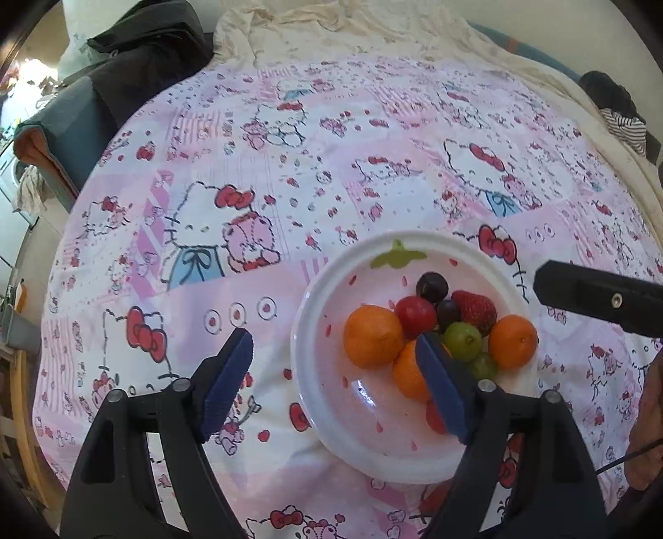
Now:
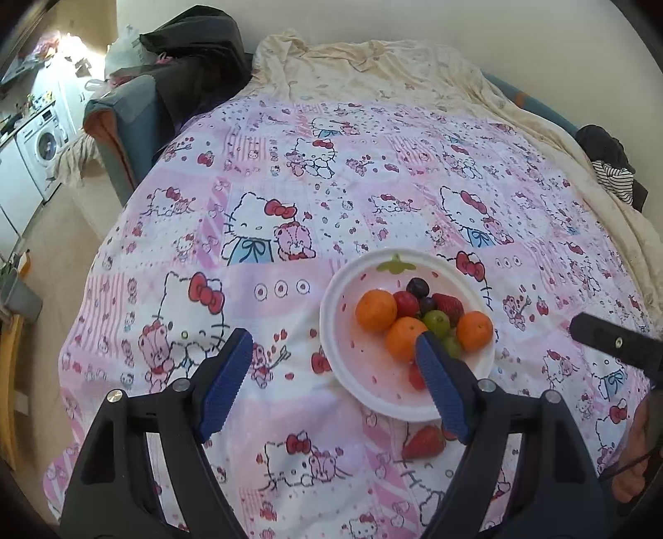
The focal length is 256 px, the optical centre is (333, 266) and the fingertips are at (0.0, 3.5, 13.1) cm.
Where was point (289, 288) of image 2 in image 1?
[248, 313]
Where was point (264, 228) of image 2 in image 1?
[211, 228]
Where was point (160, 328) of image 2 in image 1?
[108, 383]
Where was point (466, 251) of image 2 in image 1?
[490, 224]
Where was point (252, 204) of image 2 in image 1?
[200, 196]
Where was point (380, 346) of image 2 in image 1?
[386, 381]
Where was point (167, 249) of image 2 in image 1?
[102, 279]
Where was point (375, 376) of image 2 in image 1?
[381, 422]
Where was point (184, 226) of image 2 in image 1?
[118, 244]
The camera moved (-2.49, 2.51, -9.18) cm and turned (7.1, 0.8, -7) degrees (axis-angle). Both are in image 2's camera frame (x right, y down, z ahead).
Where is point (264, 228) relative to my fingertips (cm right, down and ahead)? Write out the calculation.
Same point in image 1: (211, 228)
Lens distortion: too large to triangulate
Depth ≈ 30.4 cm
Right of the camera ≈ -8.4 cm
Down from the camera ≈ -4.6 cm
Offset = (right, down, depth) - fingertips = (-8.4, -4.6, 30.4) - (0.0, 3.5, 13.1) = (-8.4, -8.1, 17.3) cm
Between the fingers? no
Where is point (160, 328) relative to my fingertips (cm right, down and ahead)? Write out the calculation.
Same point in image 1: (108, 383)
Lens distortion: too large to triangulate
Depth ≈ 20.9 cm
Right of the camera ≈ -17.3 cm
Down from the camera ≈ 6.3 cm
Offset = (right, down, depth) - fingertips = (-17.3, 6.3, 20.9) - (0.0, 3.5, 13.1) = (-17.3, 2.8, 7.8) cm
Between the fingers? no
